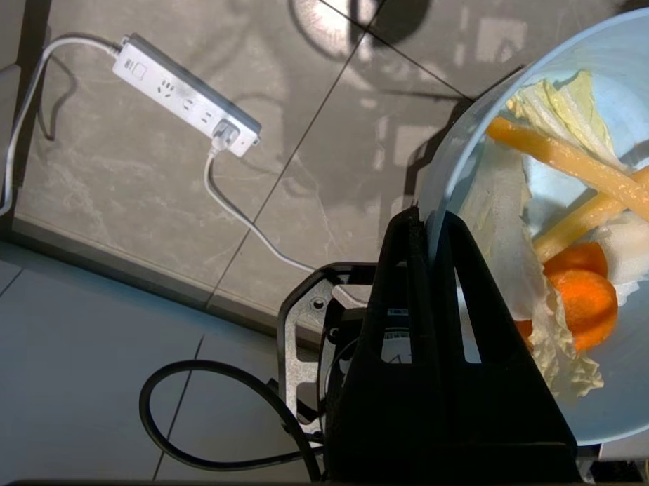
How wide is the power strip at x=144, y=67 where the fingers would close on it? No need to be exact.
Maybe 6 centimetres.
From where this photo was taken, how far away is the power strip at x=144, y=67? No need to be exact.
Looks like 63 centimetres.
